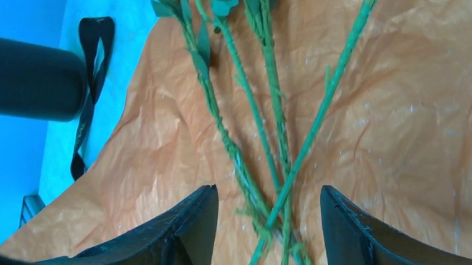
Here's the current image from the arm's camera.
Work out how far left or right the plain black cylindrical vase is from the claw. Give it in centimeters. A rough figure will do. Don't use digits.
thirty centimetres left
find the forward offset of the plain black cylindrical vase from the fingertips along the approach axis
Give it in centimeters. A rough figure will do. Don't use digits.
twenty-three centimetres
